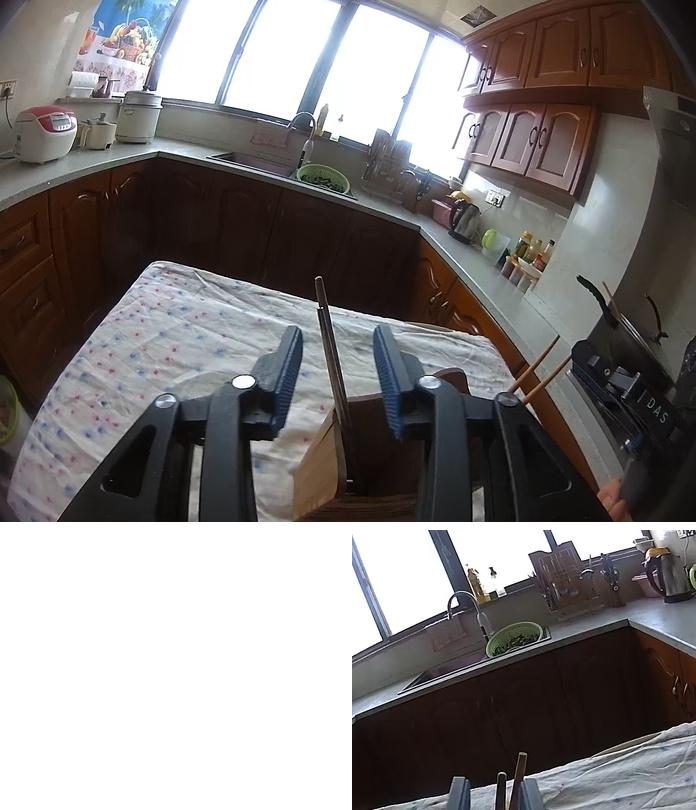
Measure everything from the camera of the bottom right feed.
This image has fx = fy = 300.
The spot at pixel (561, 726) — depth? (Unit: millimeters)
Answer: It's roughly 1361 mm from the lens.
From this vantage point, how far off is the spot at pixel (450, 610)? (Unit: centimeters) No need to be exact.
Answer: Close to 173 cm.
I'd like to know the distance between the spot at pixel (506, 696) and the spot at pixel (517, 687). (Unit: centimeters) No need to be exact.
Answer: roughly 7 cm
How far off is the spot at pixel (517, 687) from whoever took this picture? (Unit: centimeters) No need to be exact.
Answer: The camera is 132 cm from the spot at pixel (517, 687).
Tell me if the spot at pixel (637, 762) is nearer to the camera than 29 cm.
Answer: nope
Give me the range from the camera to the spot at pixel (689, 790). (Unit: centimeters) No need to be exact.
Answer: The depth is 34 cm.
